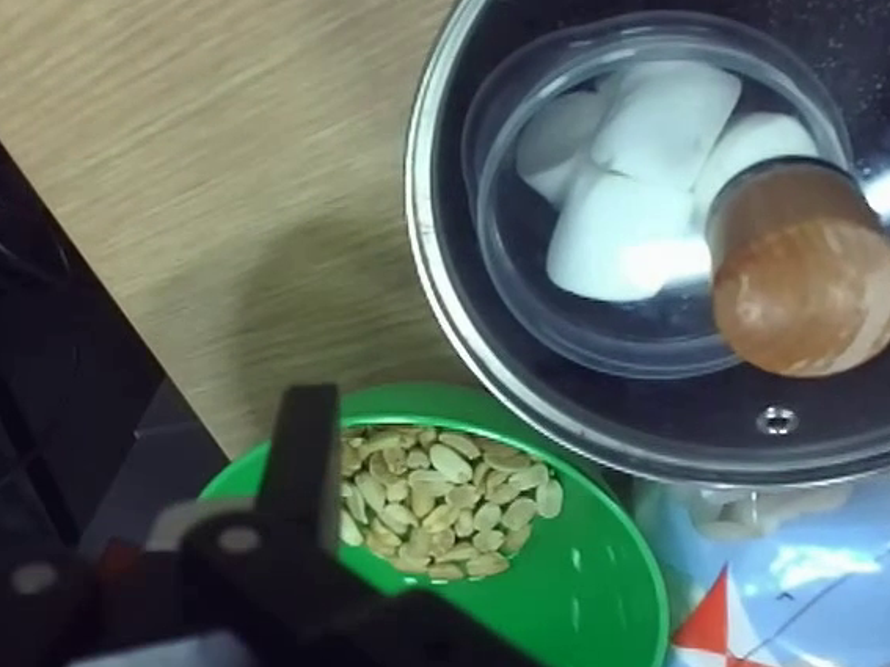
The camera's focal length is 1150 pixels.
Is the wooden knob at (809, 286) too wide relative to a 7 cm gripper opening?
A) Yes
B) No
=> B) No
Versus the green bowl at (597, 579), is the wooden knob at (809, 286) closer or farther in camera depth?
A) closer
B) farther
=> A) closer
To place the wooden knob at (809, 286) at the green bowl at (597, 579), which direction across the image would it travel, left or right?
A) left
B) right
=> A) left
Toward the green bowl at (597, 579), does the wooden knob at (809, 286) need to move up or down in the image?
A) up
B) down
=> B) down
